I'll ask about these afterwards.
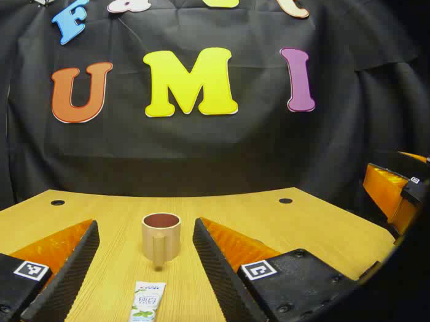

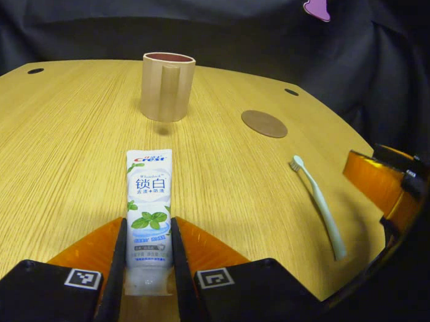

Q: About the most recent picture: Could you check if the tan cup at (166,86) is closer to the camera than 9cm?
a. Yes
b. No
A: b. No
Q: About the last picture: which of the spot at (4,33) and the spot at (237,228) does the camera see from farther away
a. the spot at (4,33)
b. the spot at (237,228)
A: a. the spot at (4,33)
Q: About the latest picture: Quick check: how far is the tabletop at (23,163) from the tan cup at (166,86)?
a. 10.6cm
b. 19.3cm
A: b. 19.3cm
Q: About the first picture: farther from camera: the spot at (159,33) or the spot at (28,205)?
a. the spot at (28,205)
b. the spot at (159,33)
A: b. the spot at (159,33)
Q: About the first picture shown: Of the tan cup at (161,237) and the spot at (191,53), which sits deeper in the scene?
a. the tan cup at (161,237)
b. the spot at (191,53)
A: b. the spot at (191,53)
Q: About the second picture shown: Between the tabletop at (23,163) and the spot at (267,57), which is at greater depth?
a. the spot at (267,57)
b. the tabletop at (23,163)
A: a. the spot at (267,57)
